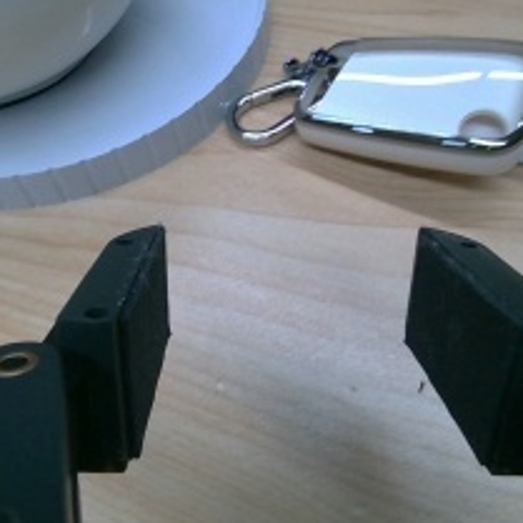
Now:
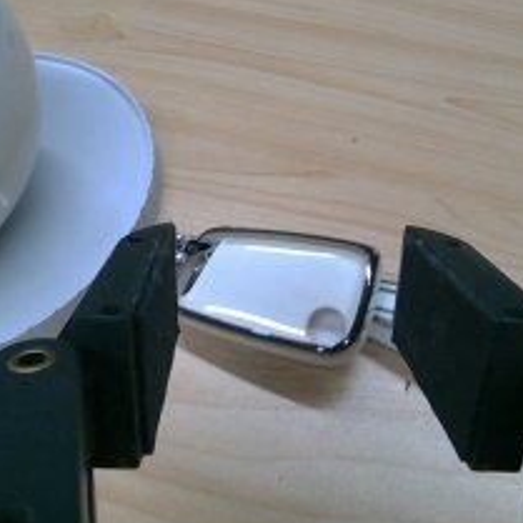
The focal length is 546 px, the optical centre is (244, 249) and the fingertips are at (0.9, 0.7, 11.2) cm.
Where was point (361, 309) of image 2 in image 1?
out of view
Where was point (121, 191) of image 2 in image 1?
[231, 22]
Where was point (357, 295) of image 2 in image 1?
out of view
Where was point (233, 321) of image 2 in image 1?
[370, 128]
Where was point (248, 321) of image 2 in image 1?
[389, 128]
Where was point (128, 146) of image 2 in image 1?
out of view
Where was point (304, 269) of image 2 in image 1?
[456, 73]
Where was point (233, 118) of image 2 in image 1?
out of view
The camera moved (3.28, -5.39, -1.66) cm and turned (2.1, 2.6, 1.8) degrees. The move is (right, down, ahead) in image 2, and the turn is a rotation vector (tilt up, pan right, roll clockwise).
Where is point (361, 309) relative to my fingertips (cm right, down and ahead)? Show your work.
Same point in image 1: out of view, so can't triangulate
Estimated depth ≈ 16.8 cm
Right of the camera = (x - centre x) * depth / focal length = (361 - 244) * 16.8 / 546 = 3.6 cm
Down from the camera = (y - centre y) * depth / focal length = (309 - 249) * 16.8 / 546 = 1.8 cm
From the fingertips = (right, down, depth) - fingertips = (3.6, 1.8, 16.8) - (0.9, 0.7, 11.2) = (2.7, 1.1, 5.6) cm
Between the fingers? no
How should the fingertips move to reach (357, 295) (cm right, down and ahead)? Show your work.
Same point in image 1: out of view, so can't triangulate
Estimated depth ≈ 17.0 cm
Right of the camera = (x - centre x) * depth / focal length = (357 - 244) * 17.0 / 546 = 3.5 cm
Down from the camera = (y - centre y) * depth / focal length = (295 - 249) * 17.0 / 546 = 1.4 cm
From the fingertips = (right, down, depth) - fingertips = (3.5, 1.4, 17.0) - (0.9, 0.7, 11.2) = (2.6, 0.7, 5.8) cm
Between the fingers? no
